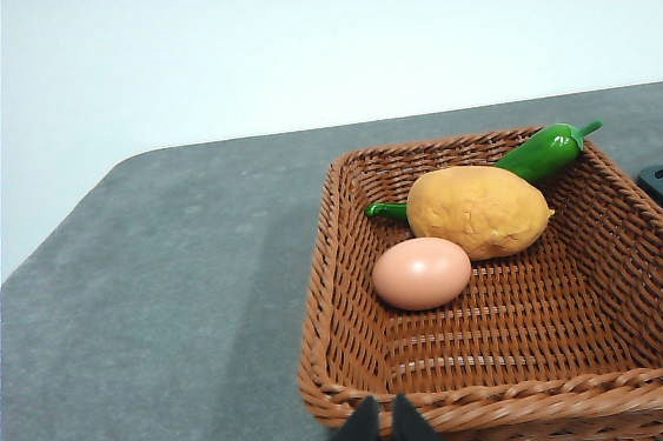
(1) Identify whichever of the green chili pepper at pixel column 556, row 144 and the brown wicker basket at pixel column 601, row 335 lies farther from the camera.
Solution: The green chili pepper, I'd say.
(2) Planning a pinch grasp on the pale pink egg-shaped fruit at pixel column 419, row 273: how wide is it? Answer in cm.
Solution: I'd put it at 5.8 cm.
